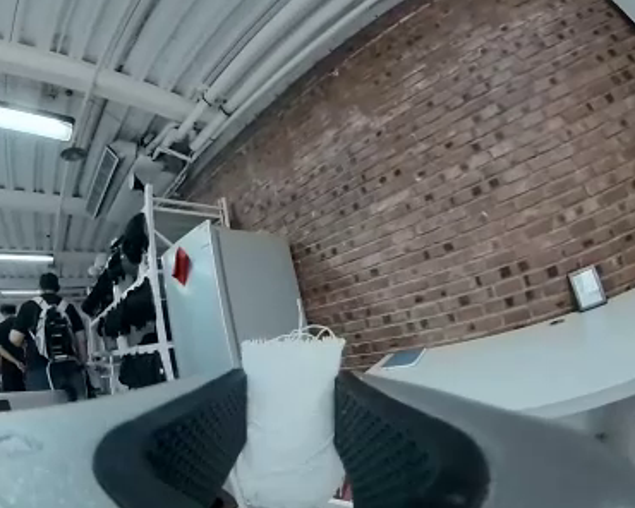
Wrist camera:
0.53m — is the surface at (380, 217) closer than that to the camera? no
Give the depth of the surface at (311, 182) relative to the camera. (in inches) about 58.9in
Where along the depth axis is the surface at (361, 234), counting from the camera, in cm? about 131.0cm
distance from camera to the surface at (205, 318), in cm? about 105.0cm
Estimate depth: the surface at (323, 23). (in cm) about 116.6cm
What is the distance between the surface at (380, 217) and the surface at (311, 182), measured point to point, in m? about 0.480m
